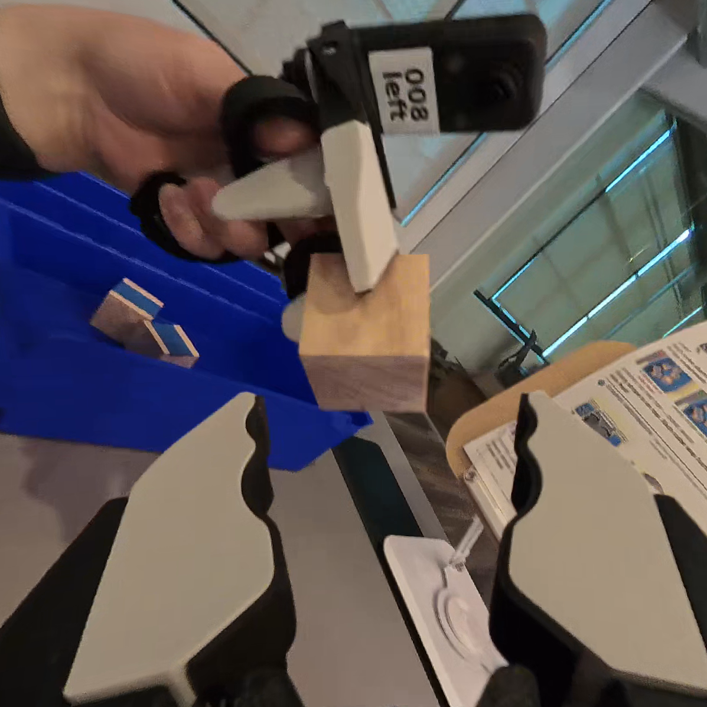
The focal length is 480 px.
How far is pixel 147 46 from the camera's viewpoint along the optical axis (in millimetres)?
210

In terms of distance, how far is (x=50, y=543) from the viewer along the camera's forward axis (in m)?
0.287

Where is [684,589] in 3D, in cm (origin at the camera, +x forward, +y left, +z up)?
(6.3, -5.0, -3.6)

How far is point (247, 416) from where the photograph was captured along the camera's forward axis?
116 mm

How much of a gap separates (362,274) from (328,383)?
0.036 m

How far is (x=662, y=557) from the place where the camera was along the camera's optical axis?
0.069m

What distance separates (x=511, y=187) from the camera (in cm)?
337.0

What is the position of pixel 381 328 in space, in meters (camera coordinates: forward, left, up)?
(0.143, -0.009, 0.006)

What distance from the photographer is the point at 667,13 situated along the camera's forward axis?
9.951ft

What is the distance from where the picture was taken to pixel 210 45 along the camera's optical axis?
0.210 metres

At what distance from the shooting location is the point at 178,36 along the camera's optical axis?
21.0cm

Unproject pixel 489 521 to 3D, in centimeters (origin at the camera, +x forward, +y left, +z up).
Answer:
(41.9, -12.9, -16.1)

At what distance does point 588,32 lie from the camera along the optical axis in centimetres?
317.3
